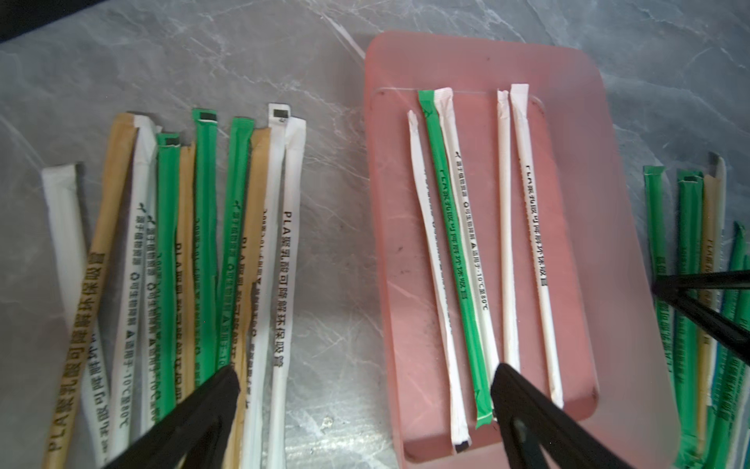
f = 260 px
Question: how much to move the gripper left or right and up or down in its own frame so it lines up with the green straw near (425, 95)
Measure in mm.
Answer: right: 46 mm and up: 84 mm

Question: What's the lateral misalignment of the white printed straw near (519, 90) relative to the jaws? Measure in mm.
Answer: right: 128 mm

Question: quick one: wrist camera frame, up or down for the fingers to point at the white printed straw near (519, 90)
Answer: up

